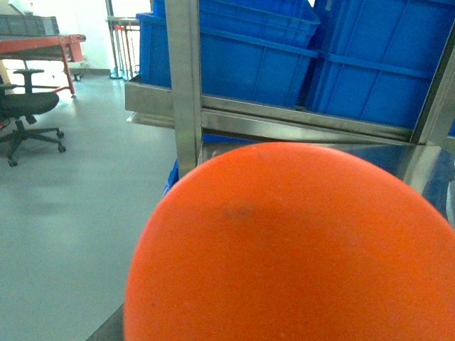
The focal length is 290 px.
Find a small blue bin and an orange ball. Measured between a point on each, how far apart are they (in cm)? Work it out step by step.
Small blue bin: at (350, 88), depth ≈ 75.5 cm
Orange ball: at (283, 241), depth ≈ 6.5 cm
Difference across the image ≈ 38.9 cm
Depth difference = 75.5 - 6.5 = 69.0 cm
Total distance = √(difference across the image² + depth difference²) = √(38.9² + 69.0²) = 79.2 cm
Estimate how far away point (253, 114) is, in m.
0.75
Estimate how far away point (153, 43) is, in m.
0.71
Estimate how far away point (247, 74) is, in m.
0.78
